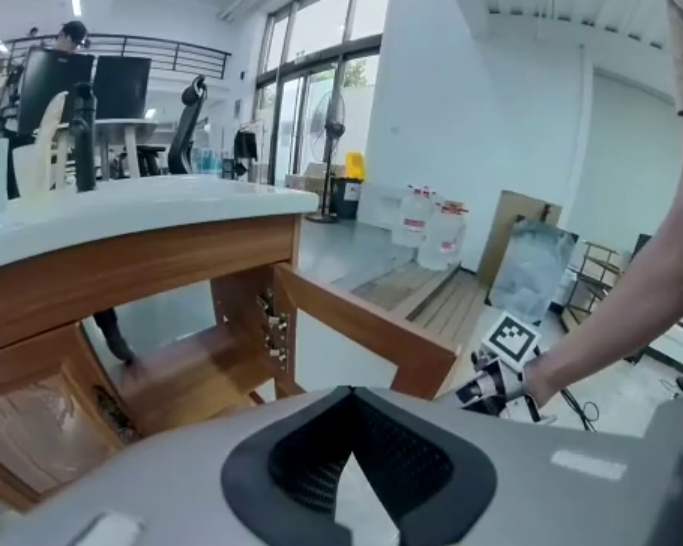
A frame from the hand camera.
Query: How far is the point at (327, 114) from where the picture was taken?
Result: Approximately 3.07 m.
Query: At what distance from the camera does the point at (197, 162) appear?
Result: It's roughly 4.06 m from the lens.
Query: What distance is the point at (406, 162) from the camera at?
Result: About 2.38 m.
